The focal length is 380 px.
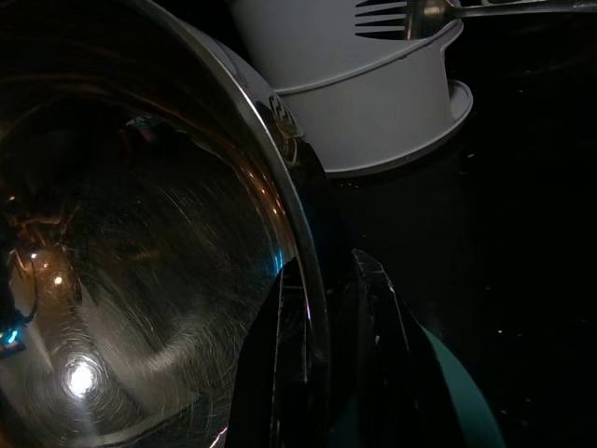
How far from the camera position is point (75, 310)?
147mm

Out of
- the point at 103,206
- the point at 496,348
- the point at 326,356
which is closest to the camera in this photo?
the point at 326,356

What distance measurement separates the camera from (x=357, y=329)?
7.8 cm

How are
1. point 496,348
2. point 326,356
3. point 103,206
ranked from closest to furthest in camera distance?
point 326,356 < point 103,206 < point 496,348

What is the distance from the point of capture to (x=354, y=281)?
81 millimetres

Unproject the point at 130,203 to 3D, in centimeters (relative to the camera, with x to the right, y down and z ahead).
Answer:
(-6.1, -0.6, 13.7)

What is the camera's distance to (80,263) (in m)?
0.147

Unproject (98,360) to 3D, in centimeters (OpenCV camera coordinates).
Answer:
(-7.7, 5.3, 14.4)

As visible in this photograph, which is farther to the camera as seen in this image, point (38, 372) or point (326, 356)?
point (38, 372)

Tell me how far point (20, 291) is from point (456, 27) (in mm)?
387

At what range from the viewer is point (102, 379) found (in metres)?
0.143

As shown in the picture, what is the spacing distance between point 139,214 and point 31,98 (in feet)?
0.173

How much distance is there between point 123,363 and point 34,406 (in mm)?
41

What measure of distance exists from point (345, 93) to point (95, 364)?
29.9 cm

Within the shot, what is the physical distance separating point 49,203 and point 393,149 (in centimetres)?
31.2

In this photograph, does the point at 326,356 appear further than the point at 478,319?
No

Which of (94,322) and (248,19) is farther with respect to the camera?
(248,19)

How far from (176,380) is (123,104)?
0.095m

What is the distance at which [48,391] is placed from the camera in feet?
0.480

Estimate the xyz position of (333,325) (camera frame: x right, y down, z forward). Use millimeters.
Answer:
(6, 20, 74)

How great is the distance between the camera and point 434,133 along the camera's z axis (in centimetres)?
38.6

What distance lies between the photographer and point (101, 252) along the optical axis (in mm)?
144

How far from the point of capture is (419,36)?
337 millimetres
